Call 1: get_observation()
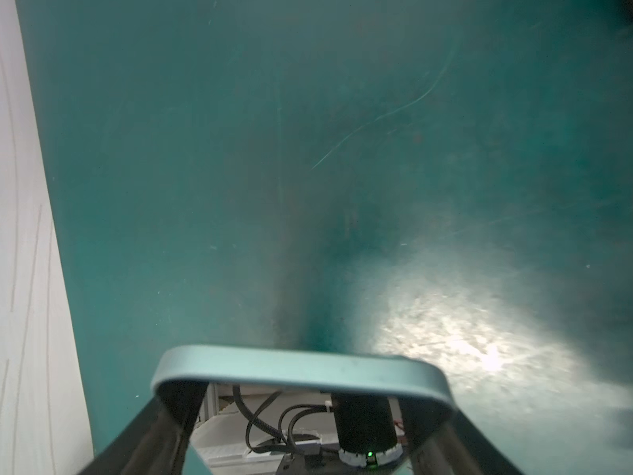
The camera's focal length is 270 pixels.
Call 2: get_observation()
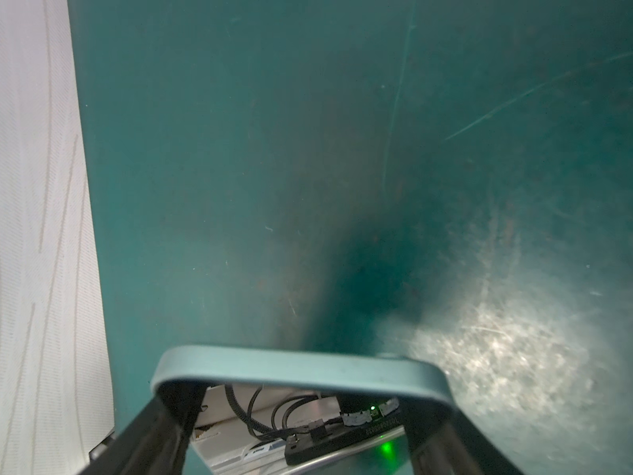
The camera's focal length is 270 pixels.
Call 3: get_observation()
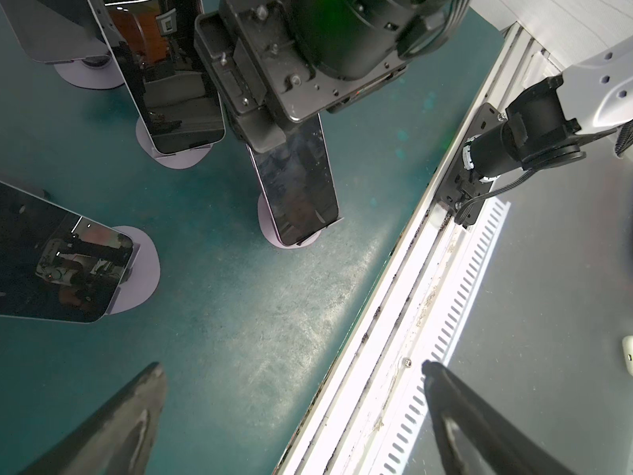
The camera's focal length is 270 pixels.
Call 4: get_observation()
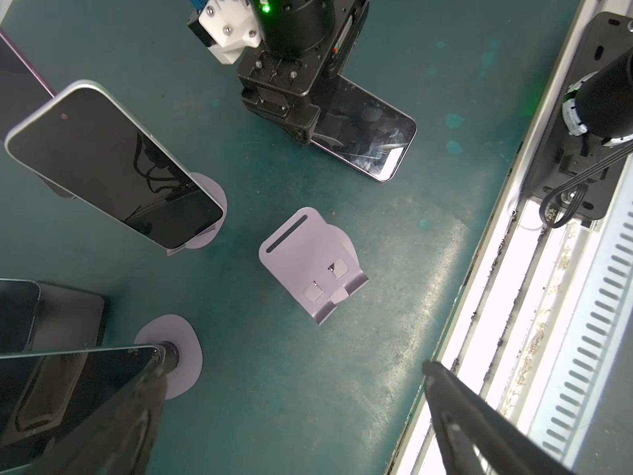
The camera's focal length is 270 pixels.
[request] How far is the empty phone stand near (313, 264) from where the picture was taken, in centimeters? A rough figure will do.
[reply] About 22 centimetres.
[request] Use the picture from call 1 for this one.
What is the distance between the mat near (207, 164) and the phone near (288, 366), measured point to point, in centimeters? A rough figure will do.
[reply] Close to 17 centimetres.
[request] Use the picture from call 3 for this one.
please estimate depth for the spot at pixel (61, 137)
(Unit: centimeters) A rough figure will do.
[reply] It's about 26 centimetres away.
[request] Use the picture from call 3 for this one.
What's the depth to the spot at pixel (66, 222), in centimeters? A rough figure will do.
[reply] It's 17 centimetres away.
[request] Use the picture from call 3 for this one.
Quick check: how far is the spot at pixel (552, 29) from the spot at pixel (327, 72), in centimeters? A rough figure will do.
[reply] It comes to 63 centimetres.
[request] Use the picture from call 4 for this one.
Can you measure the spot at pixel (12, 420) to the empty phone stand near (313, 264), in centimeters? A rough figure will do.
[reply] Looks like 23 centimetres.
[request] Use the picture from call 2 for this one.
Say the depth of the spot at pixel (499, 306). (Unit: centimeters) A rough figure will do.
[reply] 12 centimetres.
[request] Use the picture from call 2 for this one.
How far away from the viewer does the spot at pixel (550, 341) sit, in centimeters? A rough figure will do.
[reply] Maybe 12 centimetres.
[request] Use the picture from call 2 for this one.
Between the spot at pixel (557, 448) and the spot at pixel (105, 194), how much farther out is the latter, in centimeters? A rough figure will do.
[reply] Something like 7 centimetres.
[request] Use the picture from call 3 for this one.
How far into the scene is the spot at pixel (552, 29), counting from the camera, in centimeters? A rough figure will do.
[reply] Around 51 centimetres.
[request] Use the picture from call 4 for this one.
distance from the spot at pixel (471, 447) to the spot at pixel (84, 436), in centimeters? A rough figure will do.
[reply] Around 11 centimetres.
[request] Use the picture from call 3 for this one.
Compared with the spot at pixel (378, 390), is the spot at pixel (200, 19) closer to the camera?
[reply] Yes
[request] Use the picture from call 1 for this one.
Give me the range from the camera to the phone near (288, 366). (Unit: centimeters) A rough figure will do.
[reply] Around 6 centimetres.
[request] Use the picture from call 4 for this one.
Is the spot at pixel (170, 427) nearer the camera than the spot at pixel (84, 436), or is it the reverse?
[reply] It looks like the spot at pixel (84, 436) is nearer.
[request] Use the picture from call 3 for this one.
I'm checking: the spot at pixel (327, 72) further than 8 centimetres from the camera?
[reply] Yes
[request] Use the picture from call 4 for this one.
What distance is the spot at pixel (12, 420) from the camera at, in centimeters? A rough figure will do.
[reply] I'd estimate 16 centimetres.
